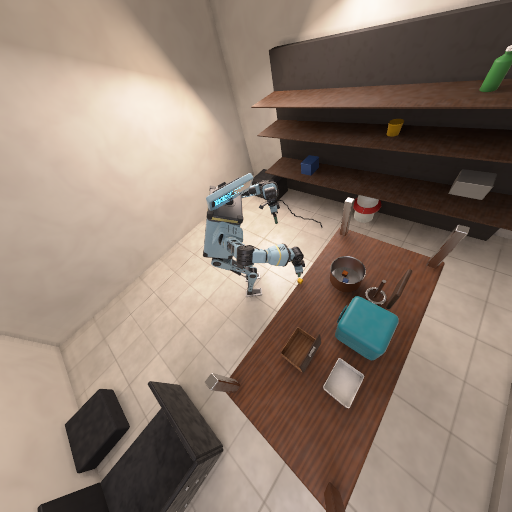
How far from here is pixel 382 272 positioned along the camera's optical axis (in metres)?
1.289

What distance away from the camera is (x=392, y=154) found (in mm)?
2011

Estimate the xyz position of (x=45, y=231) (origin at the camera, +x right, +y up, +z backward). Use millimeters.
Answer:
(-2137, 249, -1957)

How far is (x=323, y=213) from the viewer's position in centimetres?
280.4

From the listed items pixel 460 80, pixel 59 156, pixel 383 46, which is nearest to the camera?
pixel 460 80

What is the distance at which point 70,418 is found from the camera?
5.811 ft

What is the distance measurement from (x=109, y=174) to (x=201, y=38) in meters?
1.936

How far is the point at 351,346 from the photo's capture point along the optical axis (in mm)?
1026

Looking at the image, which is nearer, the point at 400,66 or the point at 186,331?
the point at 400,66

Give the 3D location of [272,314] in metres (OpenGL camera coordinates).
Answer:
(0.179, -0.635, -2.093)

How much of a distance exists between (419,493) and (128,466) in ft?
6.969

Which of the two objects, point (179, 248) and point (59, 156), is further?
point (179, 248)

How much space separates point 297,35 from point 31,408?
13.835ft

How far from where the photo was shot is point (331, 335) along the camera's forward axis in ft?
3.729

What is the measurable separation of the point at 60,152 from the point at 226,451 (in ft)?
9.855

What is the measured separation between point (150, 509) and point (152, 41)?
4.106m

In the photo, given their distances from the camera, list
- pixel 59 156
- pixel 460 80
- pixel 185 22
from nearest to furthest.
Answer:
pixel 460 80, pixel 59 156, pixel 185 22

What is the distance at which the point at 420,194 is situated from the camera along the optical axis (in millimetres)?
1899

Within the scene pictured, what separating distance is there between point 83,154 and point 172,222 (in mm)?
1228

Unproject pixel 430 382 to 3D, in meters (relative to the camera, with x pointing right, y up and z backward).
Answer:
(1.349, -0.978, -1.490)

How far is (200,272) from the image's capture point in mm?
2680

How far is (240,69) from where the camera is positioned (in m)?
2.518

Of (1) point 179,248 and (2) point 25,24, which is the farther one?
(1) point 179,248
